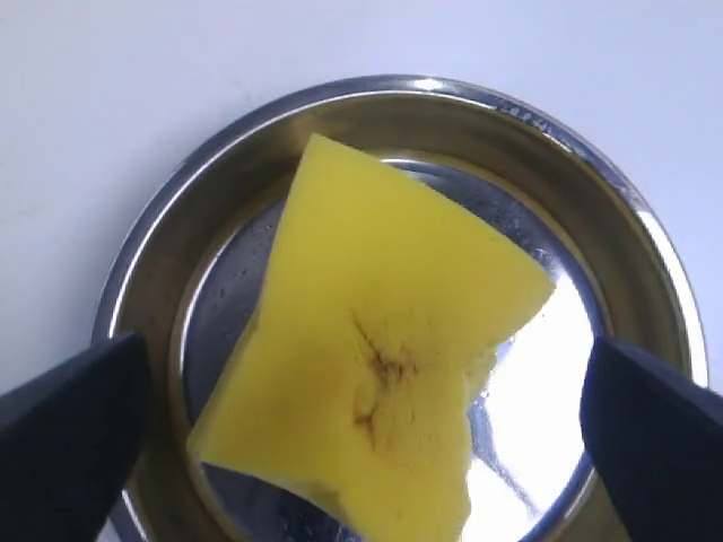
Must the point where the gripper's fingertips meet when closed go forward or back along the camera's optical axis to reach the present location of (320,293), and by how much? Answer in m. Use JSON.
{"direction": "forward", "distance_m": 0.068}

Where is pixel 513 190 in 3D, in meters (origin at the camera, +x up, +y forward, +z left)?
(0.027, 0.258, -0.071)

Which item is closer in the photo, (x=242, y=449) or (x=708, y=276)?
(x=242, y=449)

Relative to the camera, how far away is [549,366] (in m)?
0.114

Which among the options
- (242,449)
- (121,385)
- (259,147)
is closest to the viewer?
(121,385)

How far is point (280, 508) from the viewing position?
23.2cm

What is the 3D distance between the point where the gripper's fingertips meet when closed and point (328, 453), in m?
0.070

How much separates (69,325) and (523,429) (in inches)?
7.95

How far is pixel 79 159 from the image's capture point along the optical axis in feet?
0.821

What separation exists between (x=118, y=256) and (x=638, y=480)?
18.5cm

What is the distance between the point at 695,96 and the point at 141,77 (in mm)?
271

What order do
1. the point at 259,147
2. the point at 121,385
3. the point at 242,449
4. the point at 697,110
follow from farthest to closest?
1. the point at 697,110
2. the point at 259,147
3. the point at 242,449
4. the point at 121,385

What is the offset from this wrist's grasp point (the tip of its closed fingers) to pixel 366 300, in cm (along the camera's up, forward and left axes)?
(1.6, 6.9, -0.1)

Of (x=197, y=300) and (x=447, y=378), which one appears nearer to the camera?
(x=447, y=378)

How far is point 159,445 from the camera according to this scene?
10.3cm

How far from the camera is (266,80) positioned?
0.263 m

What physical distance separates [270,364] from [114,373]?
0.292ft

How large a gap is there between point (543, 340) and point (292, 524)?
5.30 inches

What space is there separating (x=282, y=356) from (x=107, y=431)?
10.1 centimetres

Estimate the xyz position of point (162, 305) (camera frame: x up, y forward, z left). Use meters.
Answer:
(-0.023, 0.225, 0.080)

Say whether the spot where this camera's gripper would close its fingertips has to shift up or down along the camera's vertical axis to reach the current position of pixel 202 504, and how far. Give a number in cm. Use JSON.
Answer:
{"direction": "down", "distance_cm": 6.9}

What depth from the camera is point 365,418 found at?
0.184 metres

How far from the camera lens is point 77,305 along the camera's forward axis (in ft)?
0.793

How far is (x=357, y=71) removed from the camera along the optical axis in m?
0.267

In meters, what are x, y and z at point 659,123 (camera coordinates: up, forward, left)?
(0.062, 0.280, -0.149)

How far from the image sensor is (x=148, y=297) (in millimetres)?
217

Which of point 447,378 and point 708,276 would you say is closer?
point 447,378
